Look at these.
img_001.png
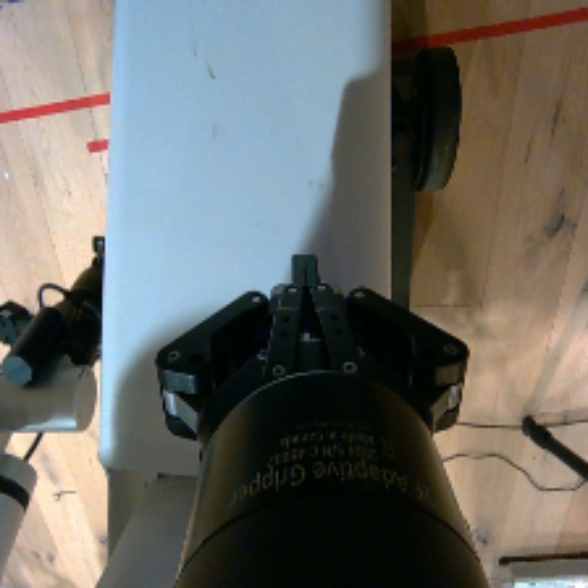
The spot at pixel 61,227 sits 31 in from the camera.
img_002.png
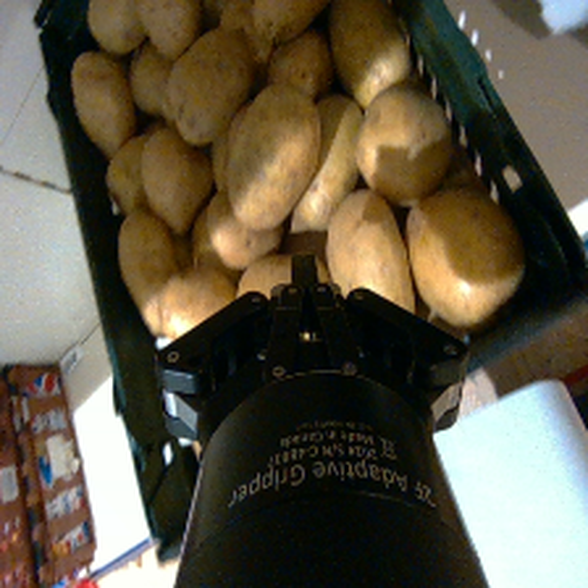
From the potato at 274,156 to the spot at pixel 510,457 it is 10 in.
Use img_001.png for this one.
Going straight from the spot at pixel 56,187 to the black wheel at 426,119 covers 29 in.
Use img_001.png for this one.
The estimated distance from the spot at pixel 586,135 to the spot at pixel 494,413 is 20 in.
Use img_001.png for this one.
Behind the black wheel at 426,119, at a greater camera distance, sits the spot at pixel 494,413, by 14 in.
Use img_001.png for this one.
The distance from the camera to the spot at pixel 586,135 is 26 in.
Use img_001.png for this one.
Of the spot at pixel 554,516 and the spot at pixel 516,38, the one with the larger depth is the spot at pixel 554,516.
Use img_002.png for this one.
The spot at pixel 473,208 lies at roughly 9 in from the camera.
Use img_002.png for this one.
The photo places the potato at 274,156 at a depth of 10 in.
